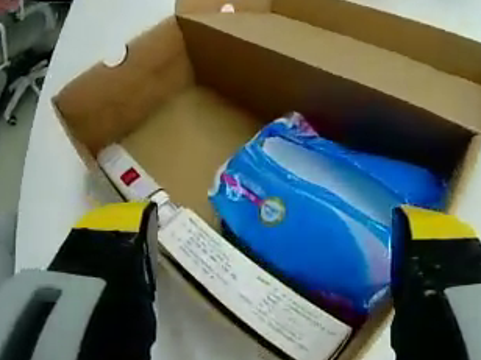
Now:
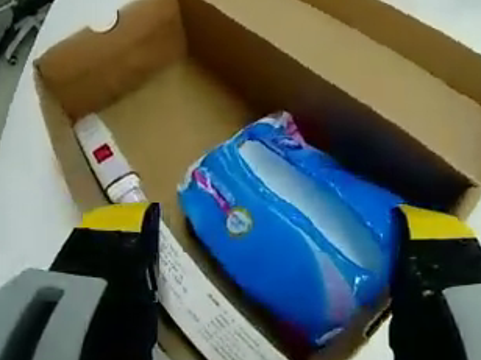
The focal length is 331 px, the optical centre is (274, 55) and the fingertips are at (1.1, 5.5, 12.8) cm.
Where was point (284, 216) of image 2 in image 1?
[315, 196]
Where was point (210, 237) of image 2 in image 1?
[246, 231]
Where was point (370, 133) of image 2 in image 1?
[377, 113]
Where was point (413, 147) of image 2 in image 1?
[417, 114]
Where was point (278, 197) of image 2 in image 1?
[306, 181]
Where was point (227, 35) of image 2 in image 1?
[230, 58]
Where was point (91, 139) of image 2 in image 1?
[115, 166]
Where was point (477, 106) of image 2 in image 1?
[469, 83]
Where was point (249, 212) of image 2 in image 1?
[281, 200]
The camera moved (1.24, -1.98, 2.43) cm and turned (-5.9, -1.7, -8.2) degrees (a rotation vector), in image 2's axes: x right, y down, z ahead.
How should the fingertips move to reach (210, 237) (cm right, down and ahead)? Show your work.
Match in image 1: (246, 231)
Lens distortion: too large to triangulate
Depth ≈ 16.8 cm
Right of the camera ≈ -3.7 cm
Down from the camera ≈ 10.6 cm
From the fingertips = (right, down, depth) − fingertips = (-3.7, 10.6, 16.8) − (1.1, 5.5, 12.8) = (-4.8, 5.1, 4.0) cm
Between the fingers? no
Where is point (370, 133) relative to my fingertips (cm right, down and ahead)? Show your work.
Match in image 1: (377, 113)
Lens distortion: small
With the camera's turn undone = (377, 113) rotated by (5.9, 1.7, 8.2) degrees = (379, 93)
Parallax in y = 93 − 133 = -40 px
Pixels from centre = 93 − 55 = 38 px
Depth = (focal length × move down − pixels from centre × move ahead) ÷ parallax = (331 × (-1.98) − 38 × 2.43) ÷ (-40) = (-655.38 − 92.34) ÷ (-40) = -747.72 ÷ (-40) = 18.7 cm
Right of the camera ≈ 5.7 cm
Down from the camera ≈ 4.6 cm
From the fingertips = (right, down, depth) − fingertips = (5.7, 4.6, 18.7) − (1.1, 5.5, 12.8) = (4.6, -0.9, 5.9) cm
Between the fingers? no
